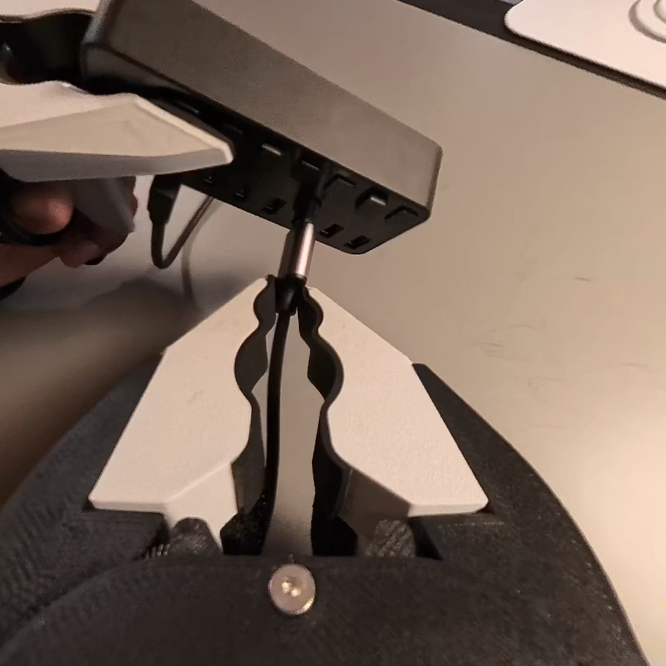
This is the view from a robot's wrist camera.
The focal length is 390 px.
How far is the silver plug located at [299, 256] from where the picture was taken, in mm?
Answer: 132
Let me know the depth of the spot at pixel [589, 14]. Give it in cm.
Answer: 31.6
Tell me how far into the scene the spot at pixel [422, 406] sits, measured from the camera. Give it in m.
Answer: 0.087
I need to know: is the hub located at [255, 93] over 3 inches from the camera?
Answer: yes
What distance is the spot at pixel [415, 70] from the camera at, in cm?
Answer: 30.9
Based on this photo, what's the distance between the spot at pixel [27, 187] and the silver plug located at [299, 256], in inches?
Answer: 3.6
